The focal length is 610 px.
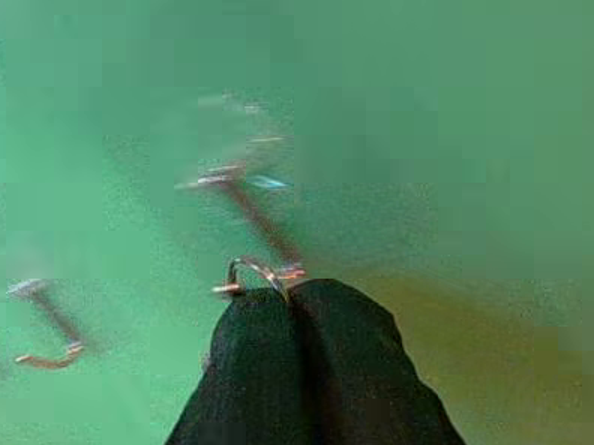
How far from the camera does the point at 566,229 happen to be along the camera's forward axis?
85mm

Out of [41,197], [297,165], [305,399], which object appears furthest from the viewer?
[41,197]

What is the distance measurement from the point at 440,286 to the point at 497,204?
0.76 inches

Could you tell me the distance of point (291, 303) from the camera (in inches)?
3.93

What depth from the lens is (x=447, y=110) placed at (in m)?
0.083

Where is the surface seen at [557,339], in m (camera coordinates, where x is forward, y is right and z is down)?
(0.097, 0.040, 0.018)

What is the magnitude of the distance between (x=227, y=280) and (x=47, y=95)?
5.0 centimetres

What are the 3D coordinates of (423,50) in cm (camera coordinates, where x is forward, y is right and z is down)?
(7.9, 1.6, -2.2)

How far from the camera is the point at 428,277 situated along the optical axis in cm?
10.1

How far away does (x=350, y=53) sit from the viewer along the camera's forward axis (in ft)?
0.274

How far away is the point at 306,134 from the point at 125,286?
69 mm

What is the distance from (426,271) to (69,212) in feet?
0.263

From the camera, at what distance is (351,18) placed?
0.081 m

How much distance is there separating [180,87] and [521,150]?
53mm

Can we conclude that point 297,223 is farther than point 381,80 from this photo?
Yes

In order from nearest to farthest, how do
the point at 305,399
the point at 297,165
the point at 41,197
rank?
1. the point at 305,399
2. the point at 297,165
3. the point at 41,197

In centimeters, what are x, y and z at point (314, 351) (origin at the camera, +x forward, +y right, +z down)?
(8.3, 0.2, 1.8)

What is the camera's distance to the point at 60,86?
111 millimetres

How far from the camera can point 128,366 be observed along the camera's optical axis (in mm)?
163

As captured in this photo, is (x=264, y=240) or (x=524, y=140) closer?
(x=524, y=140)

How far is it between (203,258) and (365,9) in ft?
0.197

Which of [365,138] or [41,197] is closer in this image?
[365,138]

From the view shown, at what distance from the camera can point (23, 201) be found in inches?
5.53
